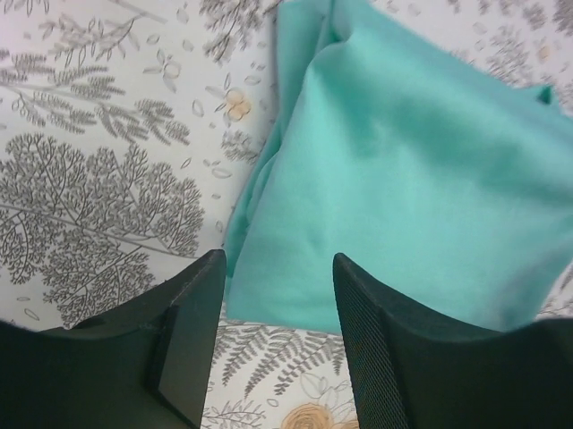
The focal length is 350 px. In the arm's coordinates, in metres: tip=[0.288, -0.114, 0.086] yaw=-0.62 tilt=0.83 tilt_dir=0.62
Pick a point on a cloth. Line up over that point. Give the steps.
Cloth: pixel (406, 163)
Spot straight below the gripper: (252, 244)
Gap right in the image ≈ 0.089 m
Gap up in the image ≈ 0.044 m
Image right, in the arm's axes = (cos(yaw), sin(yaw)) = (cos(-0.62), sin(-0.62)) = (0.814, -0.581)
Image up, in the arm's axes = (-sin(yaw), cos(yaw)) = (0.581, 0.814)
Move = gap right · image right + gap up · image up = 0.089 · (0.814, -0.581) + 0.044 · (0.581, 0.814) = (0.098, -0.016) m
New position = tip + move = (0.288, -0.114) + (0.098, -0.016) = (0.386, -0.130) m
Distance to move = √(0.098² + (-0.016)²) = 0.099 m
Already lined up (within 0.02 m)? 0.099 ≥ 0.02, so no
